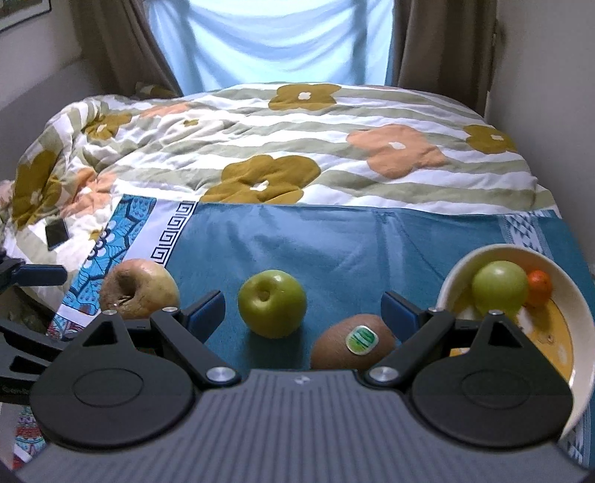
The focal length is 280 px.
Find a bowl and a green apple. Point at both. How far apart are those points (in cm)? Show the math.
Bowl: at (455, 299), depth ≈ 20.9 cm
Green apple: at (271, 299), depth ≈ 19.5 cm
Difference in the image plane ≈ 15.6 cm
Depth difference = 20.9 − 19.5 = 1.4 cm
Straight-line distance = √(difference in the image plane² + depth difference²) = √(15.6² + 1.4²) = 15.7 cm
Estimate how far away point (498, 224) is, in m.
0.291
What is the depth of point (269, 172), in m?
0.693
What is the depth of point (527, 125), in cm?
79.2
